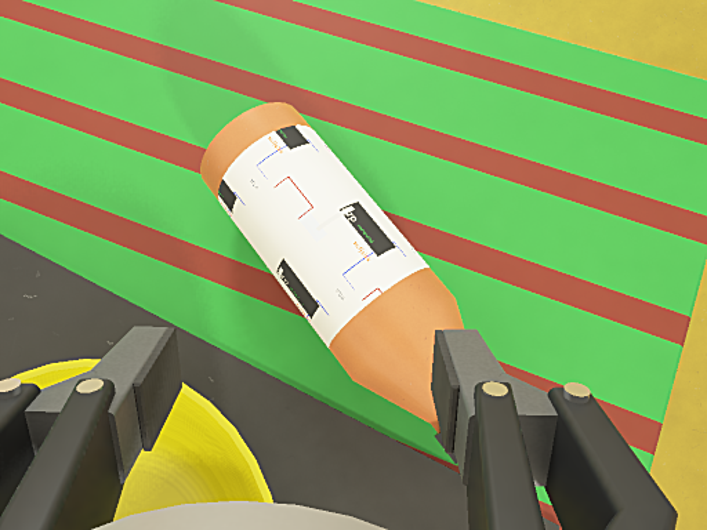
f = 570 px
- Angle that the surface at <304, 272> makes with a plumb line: 52°
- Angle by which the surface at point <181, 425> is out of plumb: 41°
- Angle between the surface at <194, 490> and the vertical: 80°
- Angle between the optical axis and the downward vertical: 16°
